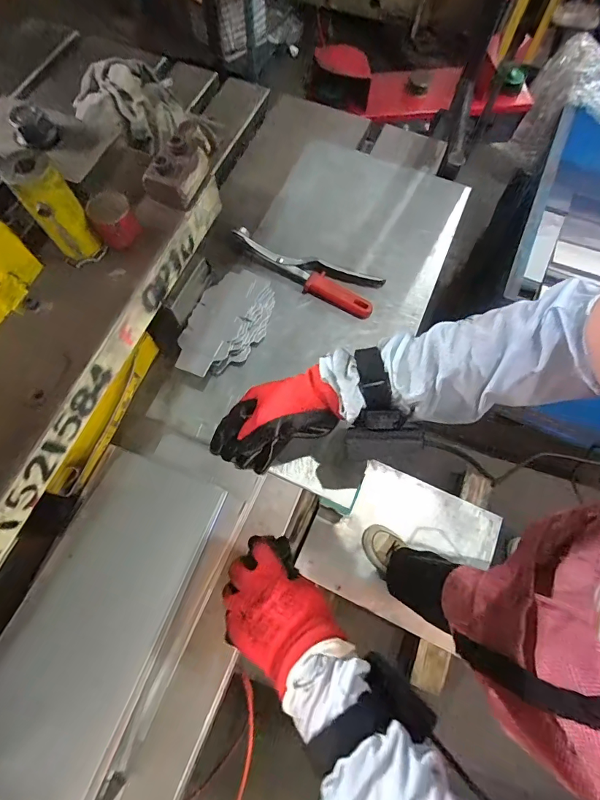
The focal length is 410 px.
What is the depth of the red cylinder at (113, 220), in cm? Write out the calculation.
Edge pixels: (99, 192), (127, 249)
Actual span parallel to the image plane ≈ 6.0 cm
Span in pixels = √((127 - 99)² + (249 - 192)²) = 64 px
Distance = focal length × actual span / span in pixels = 410 × 6.0 / 64 = 38.4 cm
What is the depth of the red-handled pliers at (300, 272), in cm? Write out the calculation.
Edge pixels: (231, 231), (380, 286)
Actual span parallel to the image plane ≈ 20.8 cm
Span in pixels = √((380 - 231)² + (286 - 231)²) = 159 px
Distance = focal length × actual span / span in pixels = 410 × 20.8 / 159 = 53.6 cm
